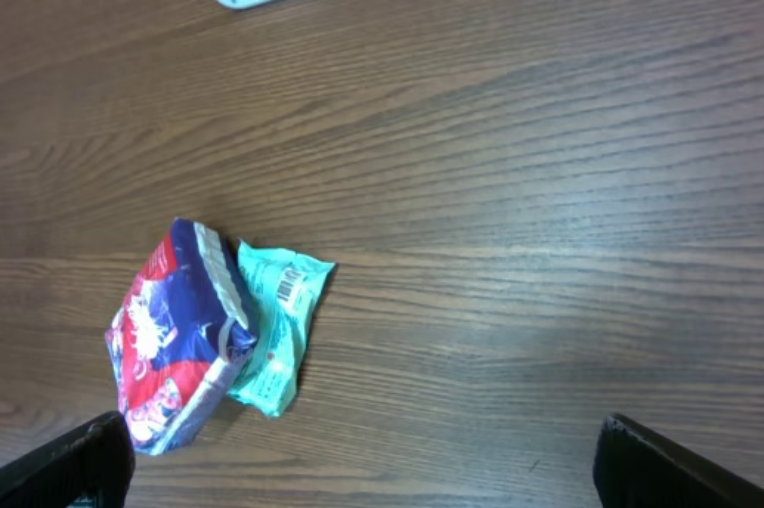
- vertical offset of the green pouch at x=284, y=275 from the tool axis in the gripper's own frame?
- 8.9 centimeters down
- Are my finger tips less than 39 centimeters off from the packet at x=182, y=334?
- yes
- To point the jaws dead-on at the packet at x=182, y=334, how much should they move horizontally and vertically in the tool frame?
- 11.8 centimeters left; 10.1 centimeters down
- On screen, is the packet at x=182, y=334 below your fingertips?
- no
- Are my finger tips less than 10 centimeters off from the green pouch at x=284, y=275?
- no
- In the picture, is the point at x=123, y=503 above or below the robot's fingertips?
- below
